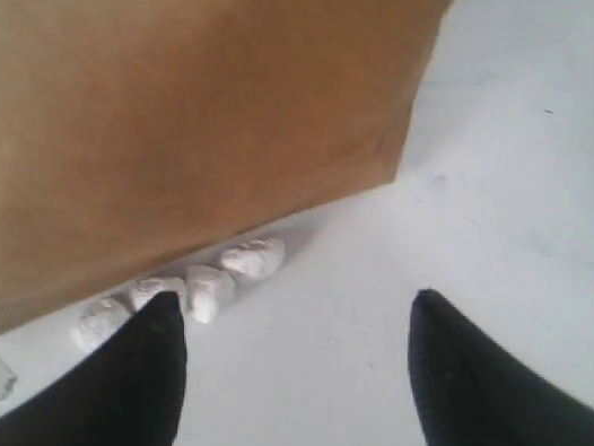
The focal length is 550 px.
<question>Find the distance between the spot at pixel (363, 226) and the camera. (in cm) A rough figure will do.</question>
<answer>~27 centimeters</answer>
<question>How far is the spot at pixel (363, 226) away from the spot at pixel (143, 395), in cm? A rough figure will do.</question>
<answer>~19 centimeters</answer>
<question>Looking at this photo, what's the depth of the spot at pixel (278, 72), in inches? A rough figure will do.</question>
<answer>~6 inches</answer>
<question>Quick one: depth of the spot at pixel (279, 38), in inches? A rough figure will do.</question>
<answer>~6 inches</answer>
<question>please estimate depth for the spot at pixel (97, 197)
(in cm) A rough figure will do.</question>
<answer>~16 centimeters</answer>
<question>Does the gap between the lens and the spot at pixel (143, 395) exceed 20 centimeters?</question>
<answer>no</answer>
